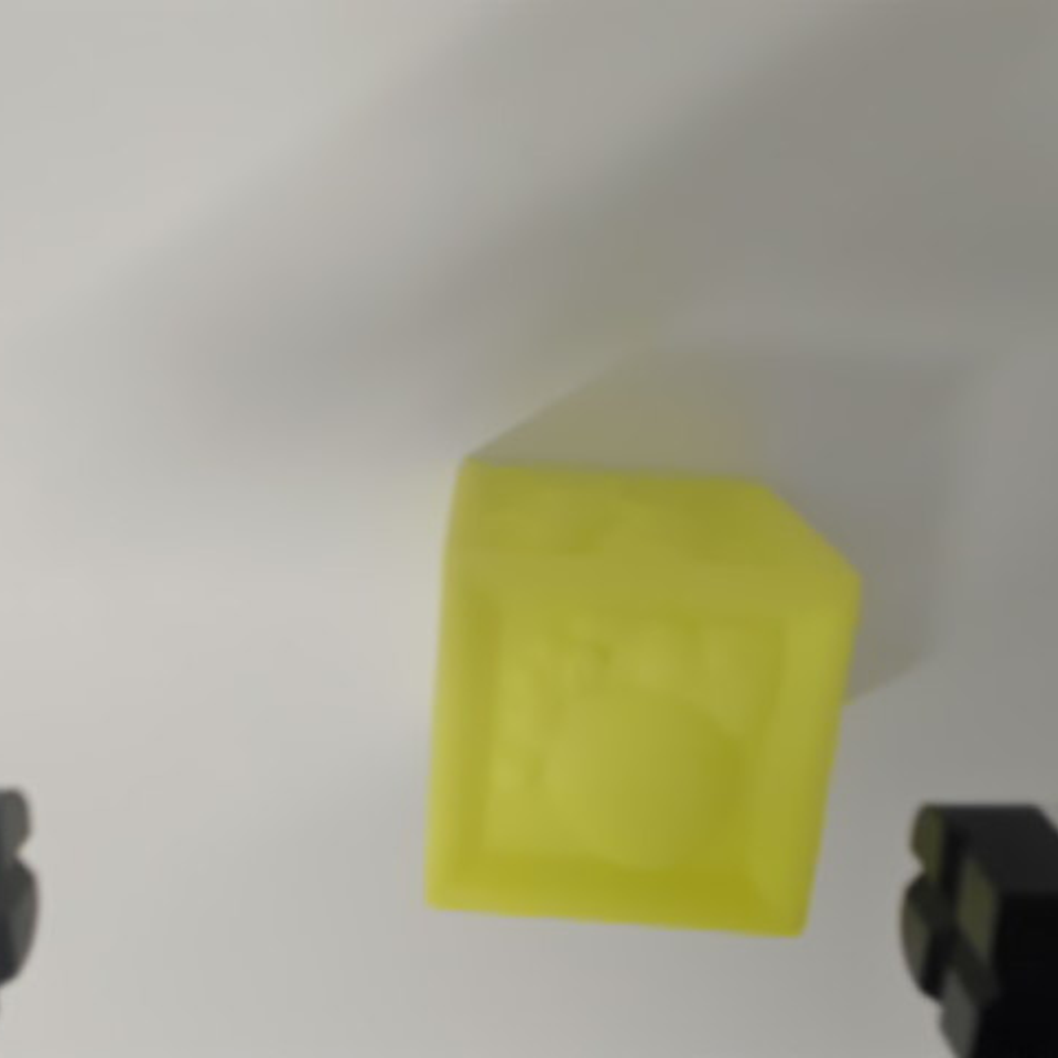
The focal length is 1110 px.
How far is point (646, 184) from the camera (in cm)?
18.0
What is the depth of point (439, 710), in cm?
15.0
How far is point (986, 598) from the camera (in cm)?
19.9
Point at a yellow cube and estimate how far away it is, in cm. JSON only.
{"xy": [651, 627], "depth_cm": 14.4}
